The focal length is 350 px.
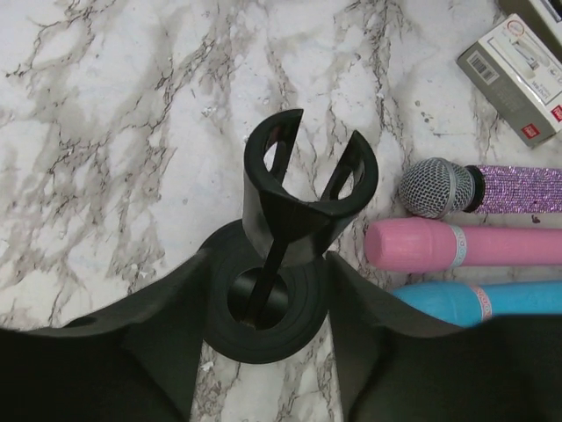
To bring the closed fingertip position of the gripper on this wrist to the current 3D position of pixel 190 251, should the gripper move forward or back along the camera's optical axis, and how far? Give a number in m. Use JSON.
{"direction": "forward", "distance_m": 0.127}

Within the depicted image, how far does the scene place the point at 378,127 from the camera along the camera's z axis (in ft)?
1.04

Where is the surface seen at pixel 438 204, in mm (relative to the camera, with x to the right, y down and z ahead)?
(120, -8, 266)

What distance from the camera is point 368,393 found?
0.07 m

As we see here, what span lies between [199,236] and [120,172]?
8.4 cm

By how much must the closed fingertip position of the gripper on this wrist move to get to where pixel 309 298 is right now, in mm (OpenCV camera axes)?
(27, 46, 119)

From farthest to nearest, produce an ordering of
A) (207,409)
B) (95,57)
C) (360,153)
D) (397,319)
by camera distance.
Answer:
(95,57) → (207,409) → (360,153) → (397,319)

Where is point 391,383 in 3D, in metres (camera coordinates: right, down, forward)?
(0.019, 0.030, 0.060)

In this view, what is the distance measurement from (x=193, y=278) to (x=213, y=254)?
5.95 inches

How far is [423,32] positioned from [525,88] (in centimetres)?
11.1

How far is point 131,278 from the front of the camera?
10.51 inches

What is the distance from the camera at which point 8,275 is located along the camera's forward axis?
256mm

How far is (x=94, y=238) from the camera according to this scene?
0.882 feet

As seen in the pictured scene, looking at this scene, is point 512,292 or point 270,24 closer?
point 512,292

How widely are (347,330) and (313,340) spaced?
0.19 m

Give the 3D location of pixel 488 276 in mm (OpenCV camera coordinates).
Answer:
(183, 54, 304)

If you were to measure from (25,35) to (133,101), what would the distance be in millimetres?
109

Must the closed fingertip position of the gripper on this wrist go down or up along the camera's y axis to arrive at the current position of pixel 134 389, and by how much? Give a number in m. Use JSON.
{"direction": "down", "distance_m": 0.018}

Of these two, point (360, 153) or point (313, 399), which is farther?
point (313, 399)

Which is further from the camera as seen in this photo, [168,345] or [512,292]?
[512,292]

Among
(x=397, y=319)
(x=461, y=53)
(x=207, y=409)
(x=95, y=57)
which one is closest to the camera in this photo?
(x=397, y=319)

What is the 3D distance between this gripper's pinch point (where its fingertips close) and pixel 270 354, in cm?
14.1

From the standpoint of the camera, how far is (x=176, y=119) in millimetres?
295

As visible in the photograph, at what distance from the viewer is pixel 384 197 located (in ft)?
1.00

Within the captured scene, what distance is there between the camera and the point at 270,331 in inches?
10.16

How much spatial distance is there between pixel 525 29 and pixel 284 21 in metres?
0.23

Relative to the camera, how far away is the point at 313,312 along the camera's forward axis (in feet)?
0.88
